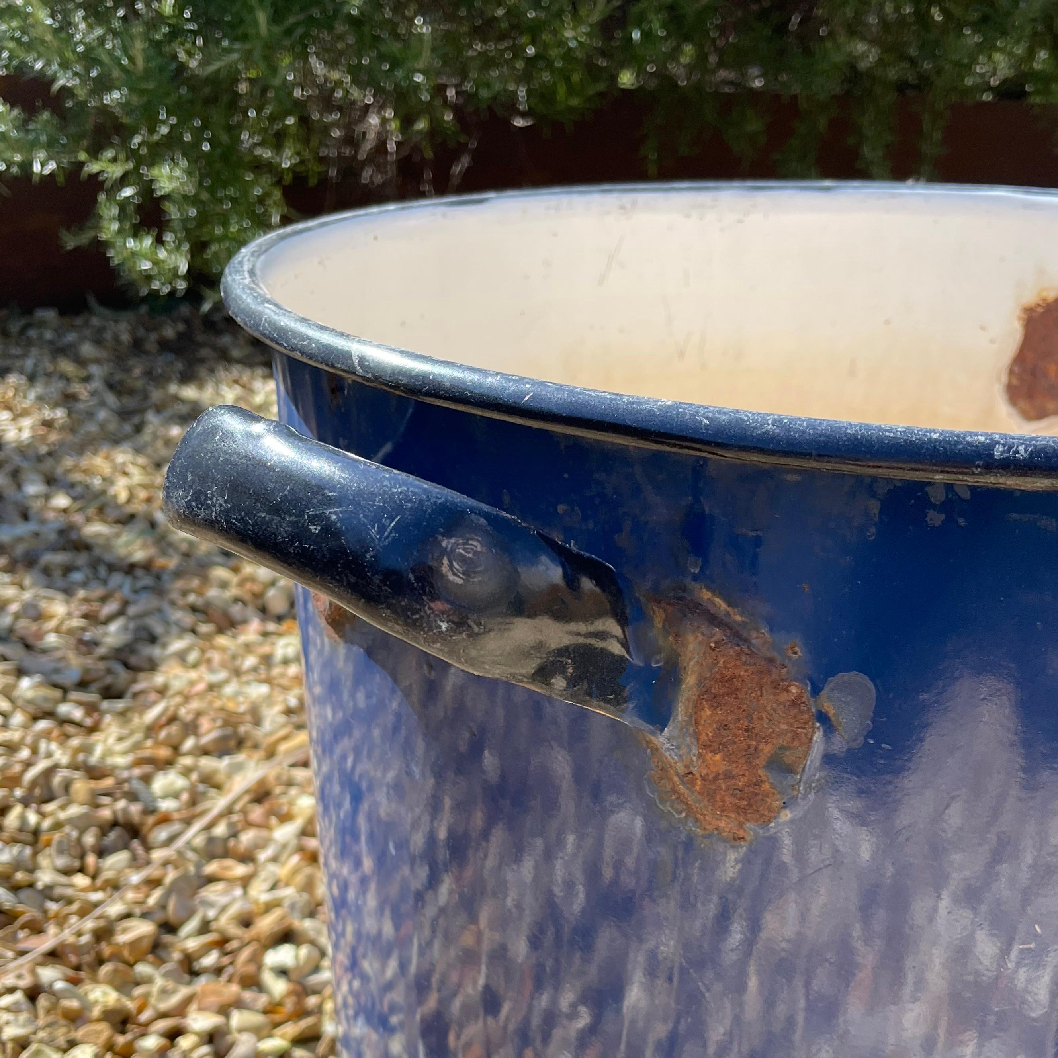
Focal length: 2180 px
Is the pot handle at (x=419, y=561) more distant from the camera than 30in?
No.

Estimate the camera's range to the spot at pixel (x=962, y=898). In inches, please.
About 16.1in from the camera.

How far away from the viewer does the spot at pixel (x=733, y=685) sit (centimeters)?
40.1cm, roughly.

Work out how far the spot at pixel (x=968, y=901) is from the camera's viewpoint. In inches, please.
The camera is 16.1in from the spot at pixel (x=968, y=901).

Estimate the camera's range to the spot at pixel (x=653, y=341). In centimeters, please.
Somewhere near 69.6cm.

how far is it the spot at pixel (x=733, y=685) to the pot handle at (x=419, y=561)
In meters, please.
The distance is about 0.063m.

